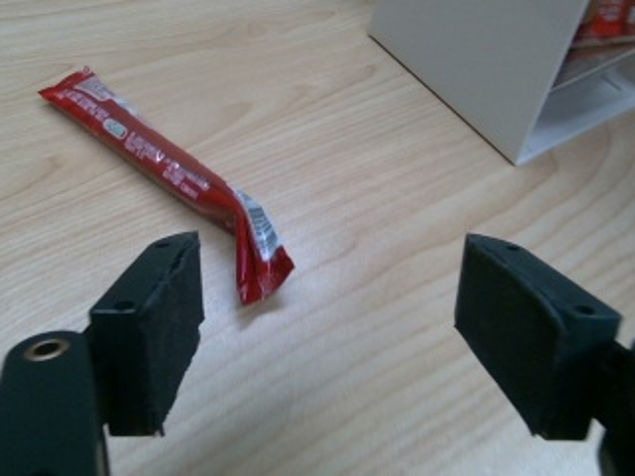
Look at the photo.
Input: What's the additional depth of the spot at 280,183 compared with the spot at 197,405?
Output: The camera's distance to the spot at 280,183 is greater than its distance to the spot at 197,405 by 5.7 centimetres.
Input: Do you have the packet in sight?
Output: yes
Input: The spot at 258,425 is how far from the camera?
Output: From where the picture was taken, the spot at 258,425 is about 13.4 centimetres away.
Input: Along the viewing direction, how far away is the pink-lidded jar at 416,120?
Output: I can't spot any pink-lidded jar.
